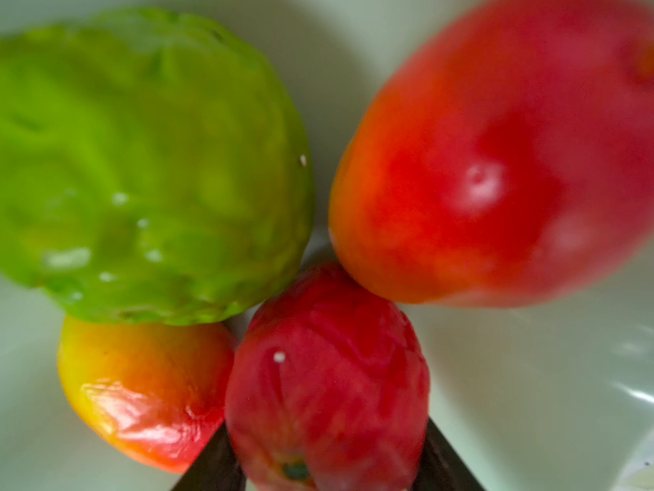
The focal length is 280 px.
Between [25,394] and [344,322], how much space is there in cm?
11.6

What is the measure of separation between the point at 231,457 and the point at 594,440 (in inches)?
3.94

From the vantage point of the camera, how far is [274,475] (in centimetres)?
6.4

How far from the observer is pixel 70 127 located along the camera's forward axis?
0.04 metres

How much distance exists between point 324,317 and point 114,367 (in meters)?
0.07

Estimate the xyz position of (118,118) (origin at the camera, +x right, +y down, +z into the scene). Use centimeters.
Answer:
(-2.9, -1.6, 3.9)

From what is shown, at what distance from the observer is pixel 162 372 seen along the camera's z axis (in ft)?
0.28

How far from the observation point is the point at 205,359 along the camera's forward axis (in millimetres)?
93

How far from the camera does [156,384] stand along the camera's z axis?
0.276 ft

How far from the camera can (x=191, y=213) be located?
0.04 metres

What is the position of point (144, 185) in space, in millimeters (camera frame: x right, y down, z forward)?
(-26, -8, 40)

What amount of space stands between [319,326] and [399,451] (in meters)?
0.03

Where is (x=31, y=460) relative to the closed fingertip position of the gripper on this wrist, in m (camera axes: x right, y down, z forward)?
(-0.104, 0.016, 0.002)

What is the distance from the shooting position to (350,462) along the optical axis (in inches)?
2.33

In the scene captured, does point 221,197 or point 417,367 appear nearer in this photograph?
point 221,197

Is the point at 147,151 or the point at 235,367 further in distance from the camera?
the point at 235,367

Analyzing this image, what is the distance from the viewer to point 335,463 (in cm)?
5.9

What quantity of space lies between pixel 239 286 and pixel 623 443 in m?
0.11

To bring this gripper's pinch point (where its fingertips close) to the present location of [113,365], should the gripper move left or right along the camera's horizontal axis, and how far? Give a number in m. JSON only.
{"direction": "left", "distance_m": 0.063}

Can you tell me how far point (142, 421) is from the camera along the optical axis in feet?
0.27

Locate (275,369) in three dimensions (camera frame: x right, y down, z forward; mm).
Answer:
(-12, 27, 63)

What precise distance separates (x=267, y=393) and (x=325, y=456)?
0.060ft

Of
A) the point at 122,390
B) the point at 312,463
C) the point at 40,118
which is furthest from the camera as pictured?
the point at 122,390

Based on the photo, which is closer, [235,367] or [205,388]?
[235,367]

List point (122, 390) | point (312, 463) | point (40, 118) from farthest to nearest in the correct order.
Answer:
1. point (122, 390)
2. point (312, 463)
3. point (40, 118)

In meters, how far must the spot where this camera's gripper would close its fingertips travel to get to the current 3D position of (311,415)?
0.04
